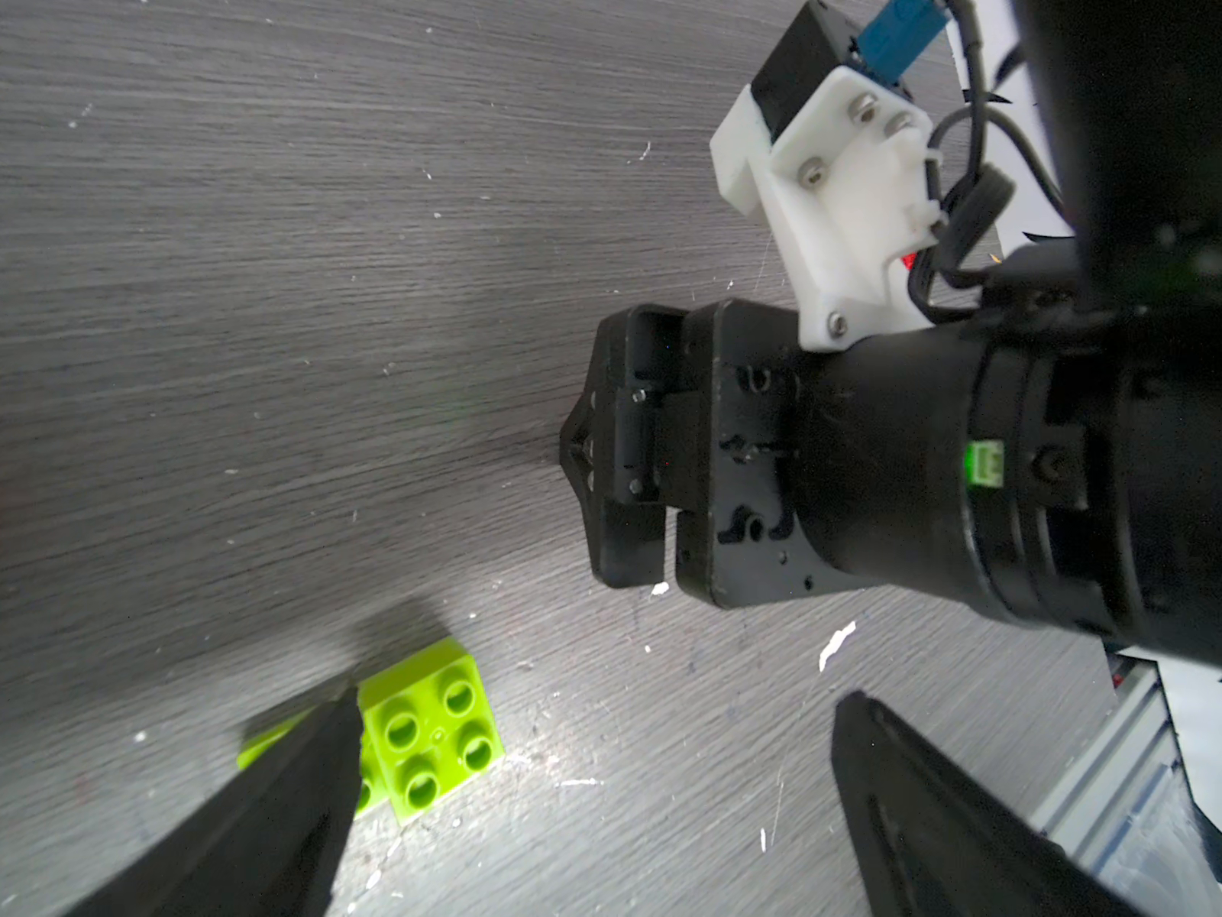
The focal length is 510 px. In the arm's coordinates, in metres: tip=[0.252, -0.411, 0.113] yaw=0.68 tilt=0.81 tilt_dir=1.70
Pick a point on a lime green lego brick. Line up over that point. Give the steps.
Lime green lego brick: pixel (433, 734)
Where the gripper would land: (480, 666)
Gap right in the picture ≈ -0.013 m
Gap up in the picture ≈ -0.016 m
Picture right, in the arm's axes = (cos(yaw), sin(yaw)) = (cos(0.68), sin(0.68)) = (0.778, 0.629)
Picture up, in the arm's axes = (-sin(yaw), cos(yaw)) = (-0.629, 0.778)
Move = gap right × picture right + gap up × picture up = -0.013 × (0.778, 0.629) + (-0.016) × (-0.629, 0.778) = (0.000, -0.021) m
New position = tip + move = (0.252, -0.411) + (0.000, -0.021) = (0.252, -0.432) m
Length of the move = √(0.000² + (-0.021)²) = 0.021 m
Lined up to begin with (within 0.02 m)? 0.021 ≥ 0.02, so no
